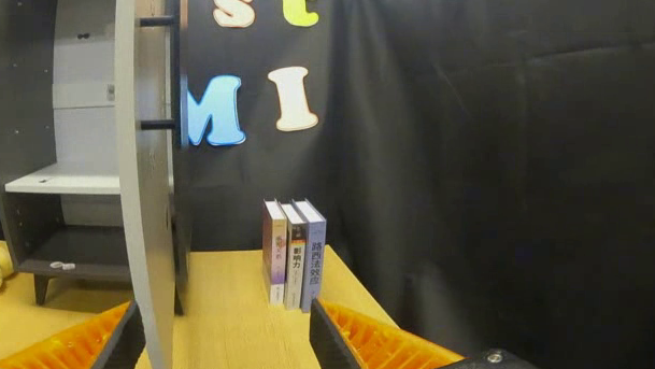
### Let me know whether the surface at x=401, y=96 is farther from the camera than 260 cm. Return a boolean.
False

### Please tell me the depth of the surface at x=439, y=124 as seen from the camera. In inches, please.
39.1 in

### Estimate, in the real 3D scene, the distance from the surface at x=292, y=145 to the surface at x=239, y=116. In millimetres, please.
237 mm

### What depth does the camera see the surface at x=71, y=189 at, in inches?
20.7 in

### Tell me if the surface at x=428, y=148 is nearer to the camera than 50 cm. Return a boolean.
False

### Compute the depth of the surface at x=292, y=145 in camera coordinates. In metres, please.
1.307 m

